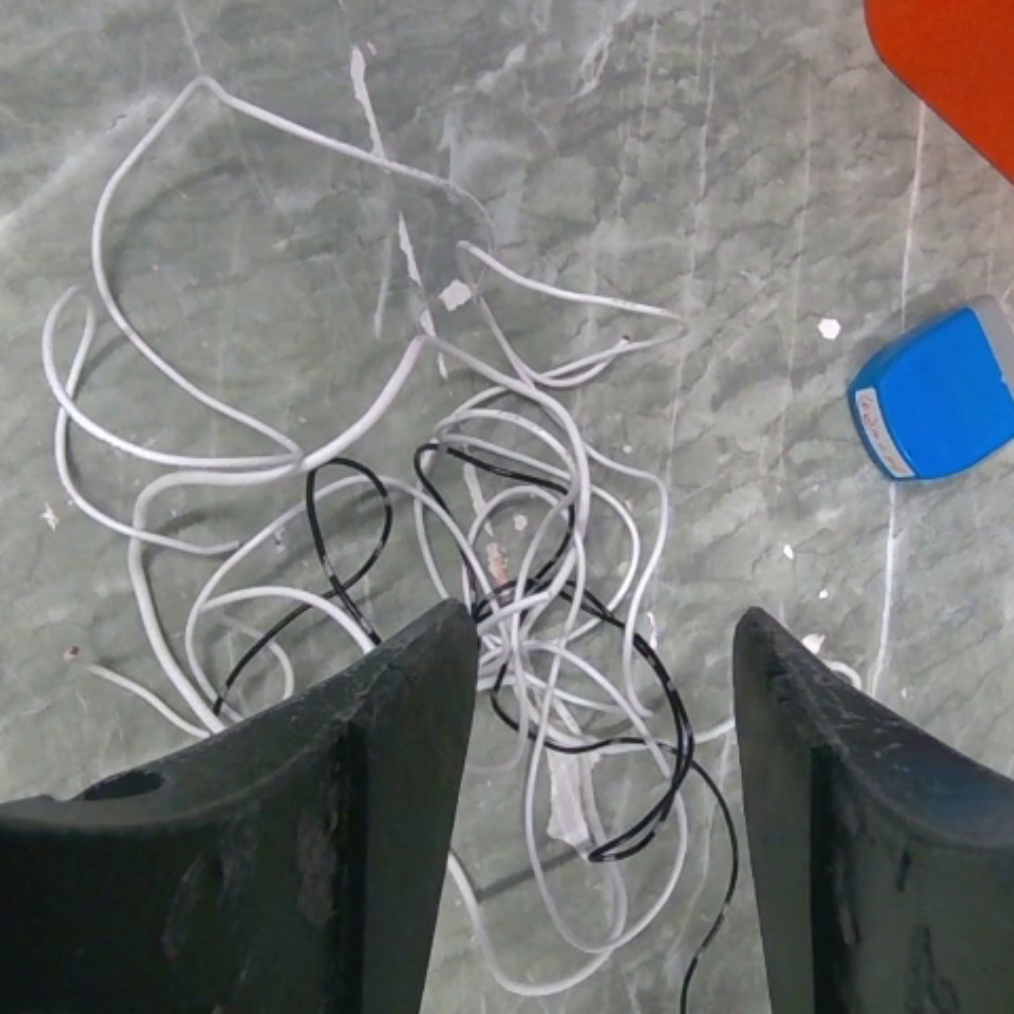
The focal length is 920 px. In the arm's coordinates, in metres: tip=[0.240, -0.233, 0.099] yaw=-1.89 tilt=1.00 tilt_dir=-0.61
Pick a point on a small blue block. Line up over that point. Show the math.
Small blue block: pixel (941, 396)
Going straight down, the gripper lands at: (470, 596)
Offset right in the image: about 0.131 m
Offset up in the image: about 0.059 m
Image right, in the arm's axes = (cos(yaw), sin(yaw)) = (cos(-1.89), sin(-1.89)) = (-0.314, -0.949)
Image up, in the arm's axes = (-sin(yaw), cos(yaw)) = (0.949, -0.314)
Move = offset right * image right + offset up * image up = 0.131 * (-0.314, -0.949) + 0.059 * (0.949, -0.314) = (0.015, -0.143) m
New position = tip + move = (0.240, -0.233) + (0.015, -0.143) = (0.255, -0.376) m
Distance to move = sqrt(0.015^2 + (-0.143)^2) = 0.144 m
Lined up before moving (within 0.02 m)? 0.144 >= 0.02, so no
